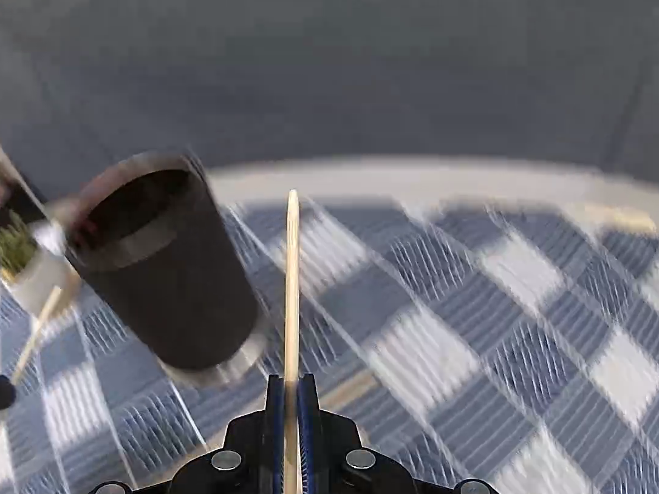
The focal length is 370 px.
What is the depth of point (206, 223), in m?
0.197
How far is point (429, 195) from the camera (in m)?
0.390
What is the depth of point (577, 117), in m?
0.286
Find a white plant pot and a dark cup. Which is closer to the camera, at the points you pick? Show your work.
White plant pot: at (48, 272), depth ≈ 36.7 cm
Dark cup: at (180, 256), depth ≈ 19.0 cm
Depths: 19.0 < 36.7
Closer to the camera: dark cup
